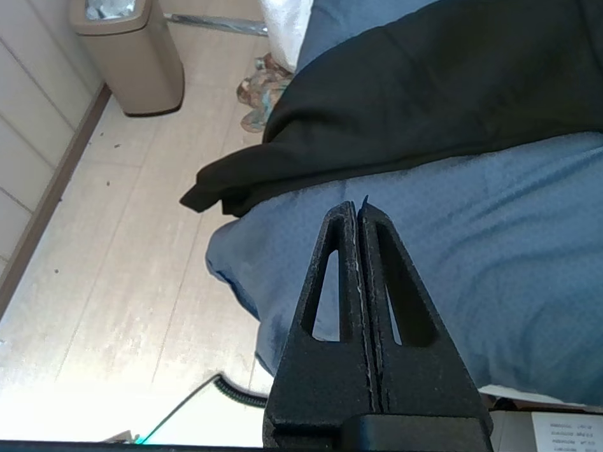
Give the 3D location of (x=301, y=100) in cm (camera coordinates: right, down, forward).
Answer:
(0.0, -12.5, 41.4)

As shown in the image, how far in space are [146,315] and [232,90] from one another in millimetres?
669

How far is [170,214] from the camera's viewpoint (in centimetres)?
110.3

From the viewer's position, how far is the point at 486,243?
35.0cm

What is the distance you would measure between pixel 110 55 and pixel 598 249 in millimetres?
1028

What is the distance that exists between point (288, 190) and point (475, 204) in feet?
0.560

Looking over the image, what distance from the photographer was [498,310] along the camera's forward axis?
368 millimetres

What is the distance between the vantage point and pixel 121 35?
93.6 cm

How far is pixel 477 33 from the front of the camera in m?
0.400

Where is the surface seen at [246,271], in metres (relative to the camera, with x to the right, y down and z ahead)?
(-0.064, 0.053, 0.483)

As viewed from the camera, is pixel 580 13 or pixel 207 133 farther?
pixel 207 133

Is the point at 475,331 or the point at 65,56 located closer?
the point at 475,331

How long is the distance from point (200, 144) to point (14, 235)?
20.32 inches

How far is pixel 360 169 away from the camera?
14.60 inches

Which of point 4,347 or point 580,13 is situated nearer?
point 580,13

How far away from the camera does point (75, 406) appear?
0.947m

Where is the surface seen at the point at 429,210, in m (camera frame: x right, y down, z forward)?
(0.112, -0.014, 0.359)

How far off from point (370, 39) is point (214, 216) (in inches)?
30.11

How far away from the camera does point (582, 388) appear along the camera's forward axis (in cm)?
39.1

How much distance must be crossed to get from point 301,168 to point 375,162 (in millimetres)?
70

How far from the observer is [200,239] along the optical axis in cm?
108.4
